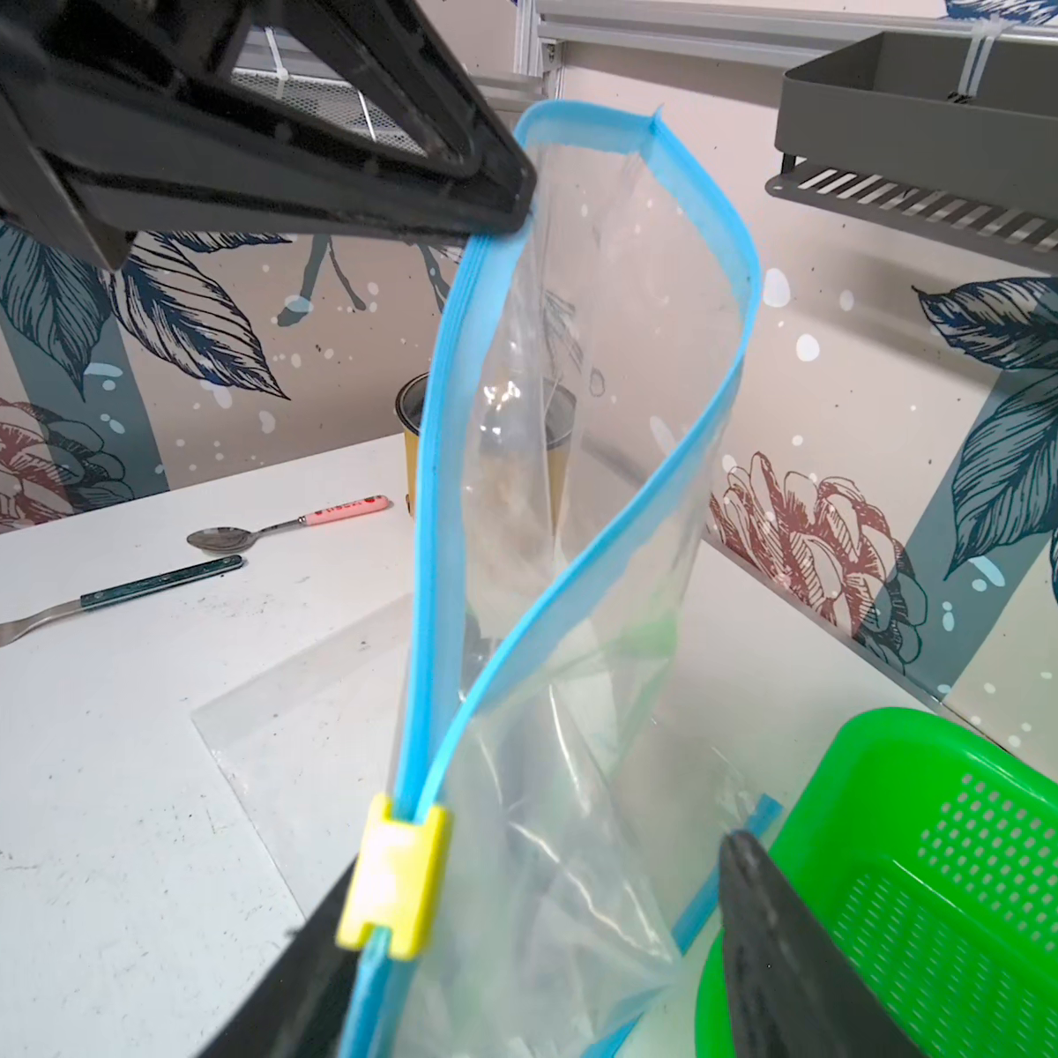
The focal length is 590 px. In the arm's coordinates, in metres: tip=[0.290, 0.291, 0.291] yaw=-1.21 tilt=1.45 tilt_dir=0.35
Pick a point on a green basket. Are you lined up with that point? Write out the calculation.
Green basket: at (1026, 931)
Going straight down, the gripper lands: below the picture
Error right in the picture ≈ 0.310 m
Error up in the picture ≈ 0.118 m
Picture right, in the arm's axes = (cos(yaw), sin(yaw)) = (cos(-1.21), sin(-1.21)) = (0.353, -0.936)
Picture up, in the arm's axes = (-sin(yaw), cos(yaw)) = (0.936, 0.353)
Move = error right × picture right + error up × picture up = 0.310 × (0.353, -0.936) + 0.118 × (0.936, 0.353) = (0.220, -0.249) m
New position = tip + move = (0.290, 0.291) + (0.220, -0.249) = (0.510, 0.042) m
Length of the move = √(0.220² + (-0.249)²) = 0.332 m
Lined up (within 0.02 m)? 0.332 ≥ 0.02, so no
